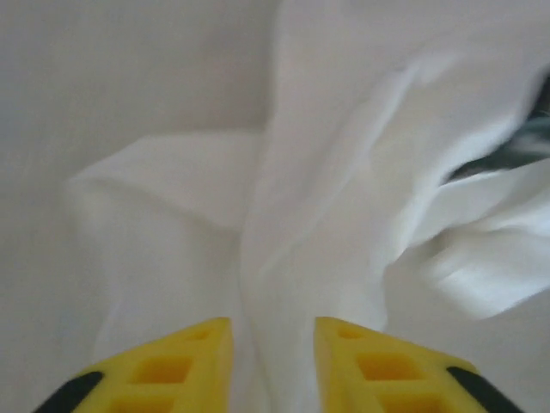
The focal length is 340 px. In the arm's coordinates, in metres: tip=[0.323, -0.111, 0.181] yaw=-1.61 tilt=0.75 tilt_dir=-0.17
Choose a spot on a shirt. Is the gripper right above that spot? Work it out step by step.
Shirt: pixel (309, 198)
Spot straight below the gripper: (246, 319)
Error right in the picture ≈ 0.044 m
Error up in the picture ≈ 0.083 m
Picture right, in the arm's axes = (cos(yaw), sin(yaw)) = (cos(-1.61), sin(-1.61)) = (-0.039, -0.999)
Picture up, in the arm's axes = (-sin(yaw), cos(yaw)) = (0.999, -0.039)
Move = error right × picture right + error up × picture up = 0.044 × (-0.039, -0.999) + 0.083 × (0.999, -0.039) = (0.081, -0.047) m
Goal = tip + move = (0.323, -0.111) + (0.081, -0.047) = (0.404, -0.158) m
Distance to move = √(0.081² + (-0.047)²) = 0.094 m
Lined up (within 0.02 m)? 0.094 ≥ 0.02, so no
